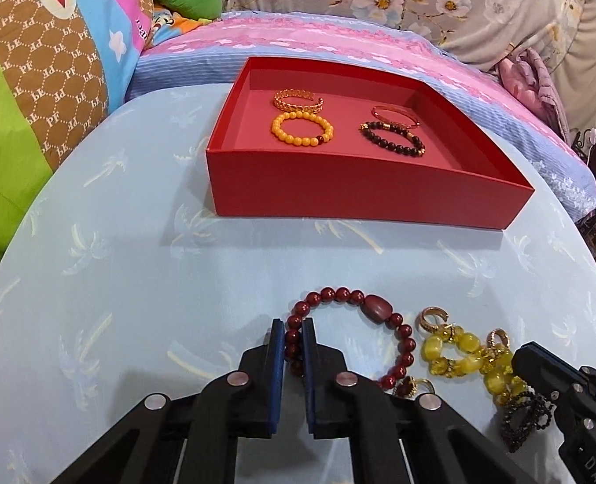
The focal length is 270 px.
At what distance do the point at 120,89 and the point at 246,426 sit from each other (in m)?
0.448

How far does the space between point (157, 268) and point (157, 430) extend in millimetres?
103

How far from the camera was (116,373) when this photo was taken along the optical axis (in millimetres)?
98

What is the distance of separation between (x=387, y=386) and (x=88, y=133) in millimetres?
390

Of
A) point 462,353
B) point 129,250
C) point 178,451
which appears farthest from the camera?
point 129,250

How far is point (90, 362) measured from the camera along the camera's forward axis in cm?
9.8

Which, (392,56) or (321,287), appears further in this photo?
(392,56)

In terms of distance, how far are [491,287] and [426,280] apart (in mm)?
59

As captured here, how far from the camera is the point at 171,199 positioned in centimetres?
17.4

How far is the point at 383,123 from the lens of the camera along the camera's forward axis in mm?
270

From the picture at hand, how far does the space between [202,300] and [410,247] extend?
0.131 meters

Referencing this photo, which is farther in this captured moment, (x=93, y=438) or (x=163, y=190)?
(x=163, y=190)

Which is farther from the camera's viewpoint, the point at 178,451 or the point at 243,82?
the point at 243,82

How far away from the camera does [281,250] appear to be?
15.6 cm

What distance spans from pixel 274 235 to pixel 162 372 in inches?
3.91

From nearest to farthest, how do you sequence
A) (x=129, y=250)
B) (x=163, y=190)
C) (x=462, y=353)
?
(x=462, y=353)
(x=129, y=250)
(x=163, y=190)

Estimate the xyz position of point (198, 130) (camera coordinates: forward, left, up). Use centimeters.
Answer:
(23.7, 9.6, 11.0)

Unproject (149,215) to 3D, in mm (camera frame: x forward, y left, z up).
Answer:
(162, 100, 19)

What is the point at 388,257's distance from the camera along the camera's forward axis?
0.160 meters

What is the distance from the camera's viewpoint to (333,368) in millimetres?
85

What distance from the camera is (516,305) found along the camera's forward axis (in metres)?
0.146

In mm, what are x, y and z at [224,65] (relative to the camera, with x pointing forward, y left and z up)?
(349, 113, 279)

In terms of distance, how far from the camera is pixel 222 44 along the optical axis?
1.228 feet
